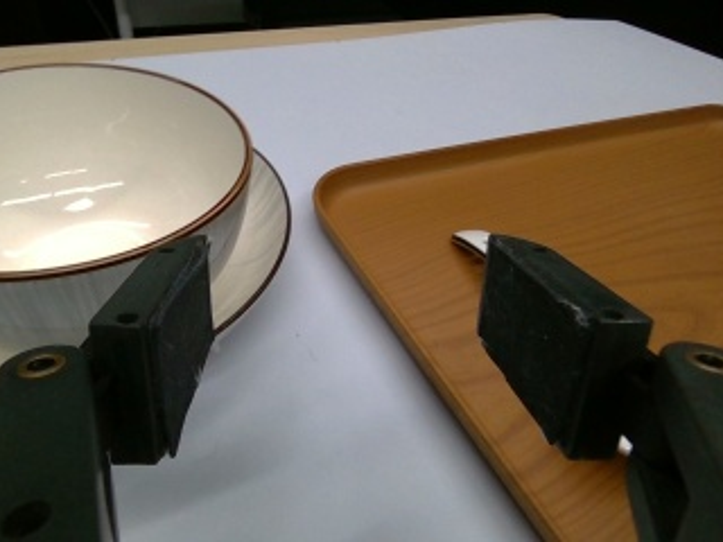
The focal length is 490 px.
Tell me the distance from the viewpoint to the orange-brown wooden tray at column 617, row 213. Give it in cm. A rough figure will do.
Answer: 29 centimeters
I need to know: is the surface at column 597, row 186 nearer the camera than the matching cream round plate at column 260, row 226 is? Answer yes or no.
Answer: No
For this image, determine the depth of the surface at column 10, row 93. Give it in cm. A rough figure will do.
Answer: 17 centimeters
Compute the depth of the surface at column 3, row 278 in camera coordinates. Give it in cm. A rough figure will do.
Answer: 10 centimeters
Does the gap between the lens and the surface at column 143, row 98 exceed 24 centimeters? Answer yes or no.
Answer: No
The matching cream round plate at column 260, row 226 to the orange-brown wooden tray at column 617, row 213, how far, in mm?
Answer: 202 millimeters
